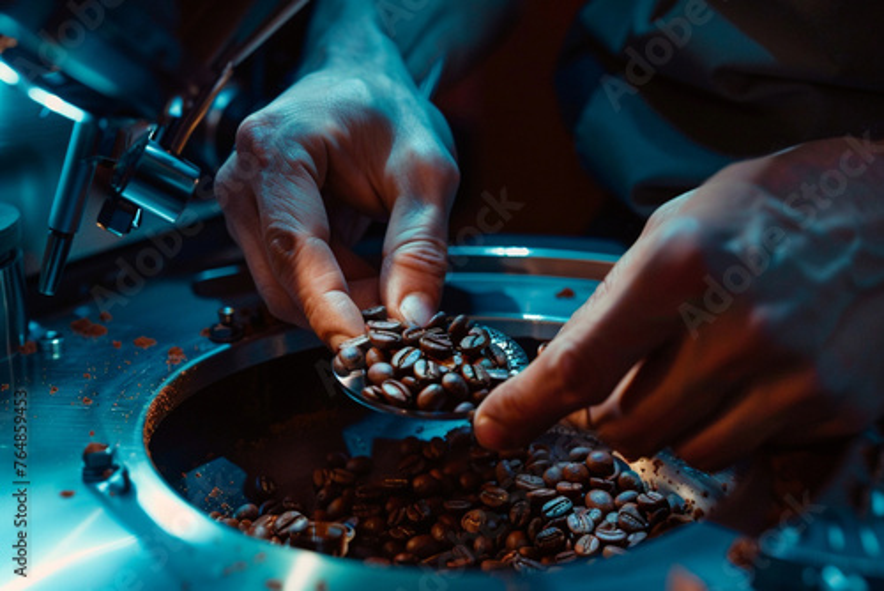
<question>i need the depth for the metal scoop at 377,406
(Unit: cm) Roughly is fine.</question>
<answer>Estimated at 58 cm.</answer>
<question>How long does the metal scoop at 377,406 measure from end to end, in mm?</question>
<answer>Approximately 90 mm.</answer>
